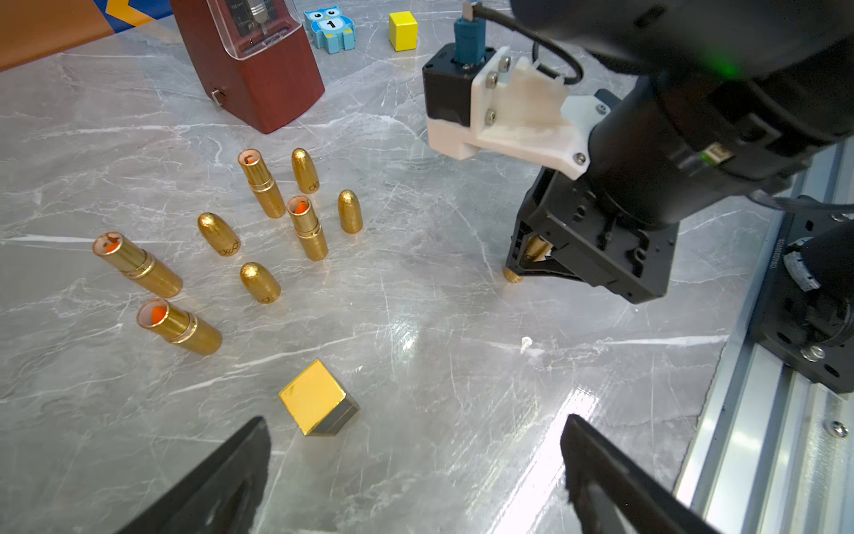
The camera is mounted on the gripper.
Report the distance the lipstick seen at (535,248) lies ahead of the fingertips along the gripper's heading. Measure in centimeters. 12.7 cm
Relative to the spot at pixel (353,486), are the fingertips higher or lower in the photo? higher
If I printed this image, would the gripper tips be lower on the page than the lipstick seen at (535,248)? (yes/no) yes
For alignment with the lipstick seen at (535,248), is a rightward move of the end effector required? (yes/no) yes
